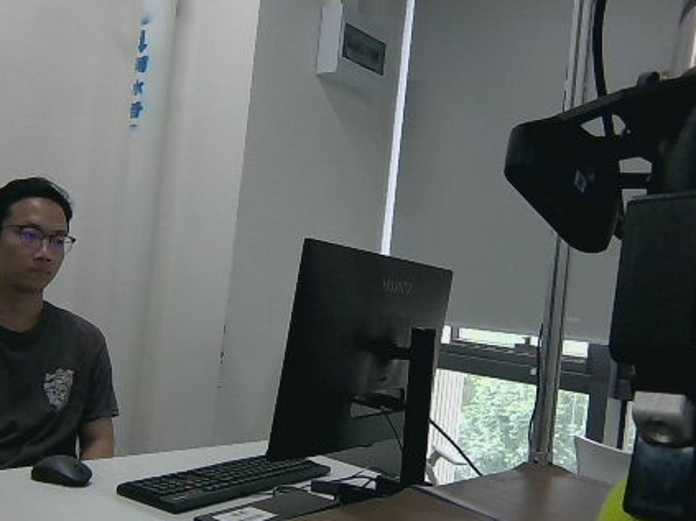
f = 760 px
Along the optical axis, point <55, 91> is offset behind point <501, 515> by 1.5 metres.
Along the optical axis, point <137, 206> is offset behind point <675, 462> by 2.3 metres.
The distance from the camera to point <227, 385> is 2.4 metres.
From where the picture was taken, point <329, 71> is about 2.6 metres away.
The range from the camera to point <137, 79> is 2.5 metres.
